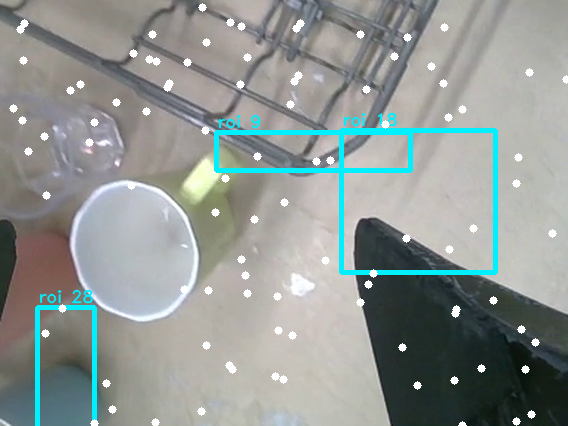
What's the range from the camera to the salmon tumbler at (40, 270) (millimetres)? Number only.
419
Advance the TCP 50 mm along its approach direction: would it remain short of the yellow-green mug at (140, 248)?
Yep
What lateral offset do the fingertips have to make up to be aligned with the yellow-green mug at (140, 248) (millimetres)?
left by 42
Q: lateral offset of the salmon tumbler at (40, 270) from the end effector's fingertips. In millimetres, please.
left by 119
